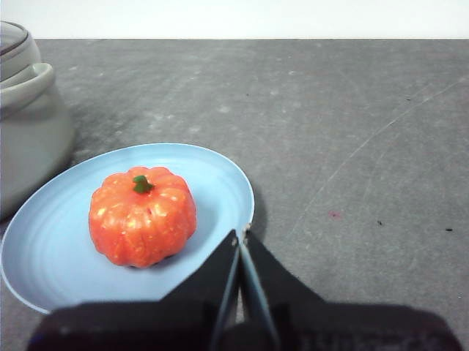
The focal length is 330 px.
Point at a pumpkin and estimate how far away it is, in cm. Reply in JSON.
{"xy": [143, 216], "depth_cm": 22.6}
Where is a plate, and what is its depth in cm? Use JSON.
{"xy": [51, 249], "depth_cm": 27.3}
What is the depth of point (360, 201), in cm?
30.1
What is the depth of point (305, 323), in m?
0.05
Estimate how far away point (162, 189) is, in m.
0.24
